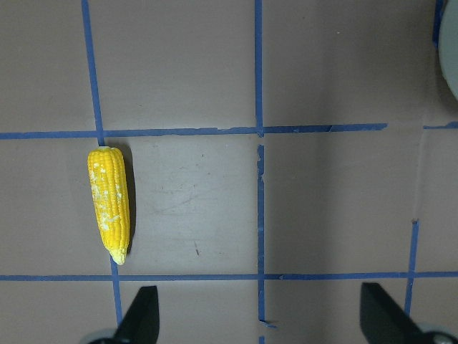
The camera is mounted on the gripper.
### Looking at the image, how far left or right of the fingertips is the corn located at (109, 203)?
18.4cm to the left

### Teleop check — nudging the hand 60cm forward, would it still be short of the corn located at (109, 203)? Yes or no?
No

